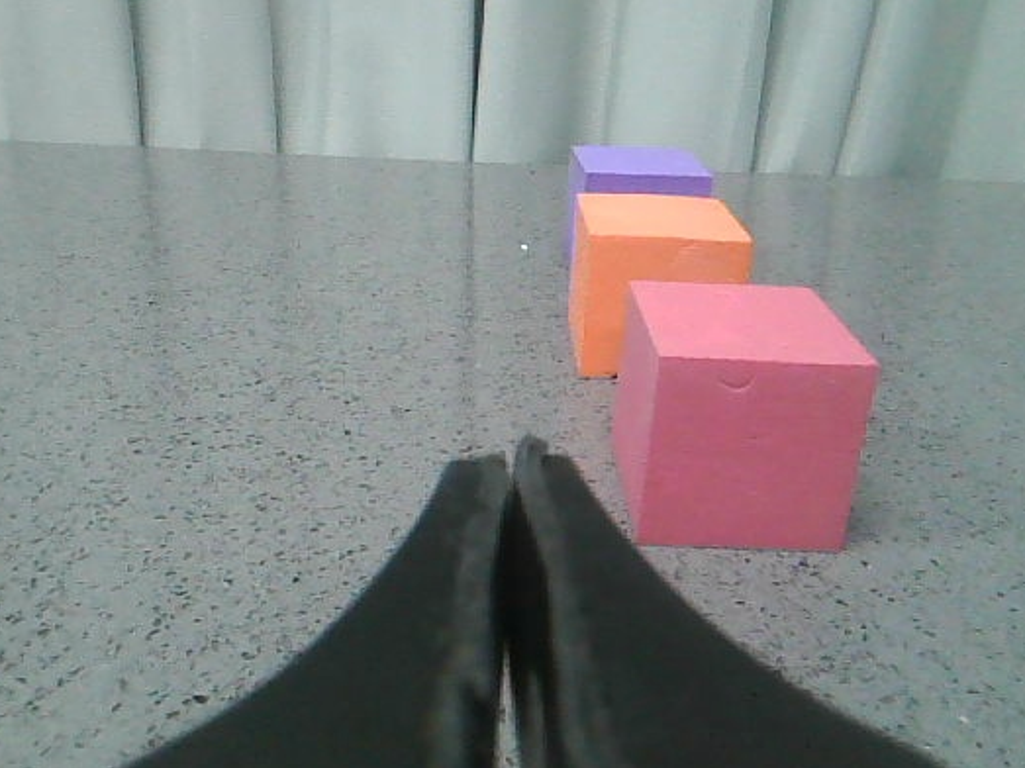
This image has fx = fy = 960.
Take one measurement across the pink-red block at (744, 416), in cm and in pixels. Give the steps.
Real size ≈ 8.2 cm
Endpoints: (739, 547), (750, 285)
Apparent size = √((750 - 739)² + (547 - 285)²) = 262 px
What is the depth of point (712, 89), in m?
0.69
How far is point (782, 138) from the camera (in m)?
0.72
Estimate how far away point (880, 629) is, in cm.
24.9
